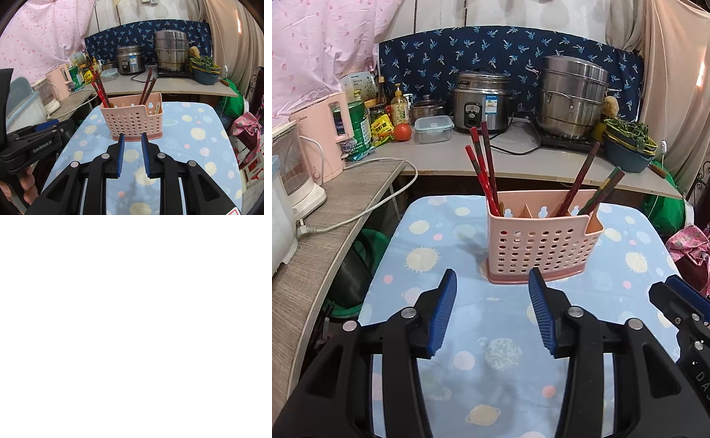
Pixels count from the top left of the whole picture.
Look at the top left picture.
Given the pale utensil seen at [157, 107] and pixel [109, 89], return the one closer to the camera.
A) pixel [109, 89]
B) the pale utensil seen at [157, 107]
B

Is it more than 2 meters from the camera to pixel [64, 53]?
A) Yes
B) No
B

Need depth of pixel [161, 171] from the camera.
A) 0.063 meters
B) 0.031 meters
A

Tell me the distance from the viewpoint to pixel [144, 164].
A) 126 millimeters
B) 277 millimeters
B

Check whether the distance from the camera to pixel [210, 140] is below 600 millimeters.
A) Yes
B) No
A

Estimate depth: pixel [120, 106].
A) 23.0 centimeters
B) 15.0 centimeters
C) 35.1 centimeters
C

